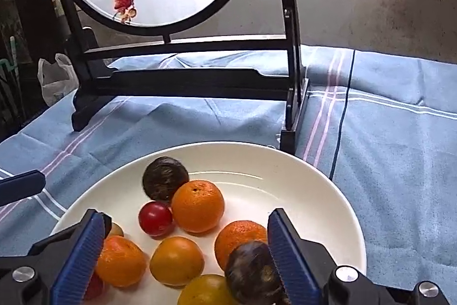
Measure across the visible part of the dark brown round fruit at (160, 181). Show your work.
Physical size ≈ 4.2 cm
Endpoints: (149, 196), (177, 161)
Size in the image = √((177 - 149)² + (196 - 161)²) = 45 px
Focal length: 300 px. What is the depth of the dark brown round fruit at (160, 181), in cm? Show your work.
Distance = focal length · physical size / size in the image = 300 · 4.2 / 45 = 28.0 cm
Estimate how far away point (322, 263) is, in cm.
8.3
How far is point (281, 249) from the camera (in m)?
0.102
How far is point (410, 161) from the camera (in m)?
0.258
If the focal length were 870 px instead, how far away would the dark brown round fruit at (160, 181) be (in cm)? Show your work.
Distance = focal length · physical size / size in the image = 870 · 4.2 / 45 = 81.2 cm
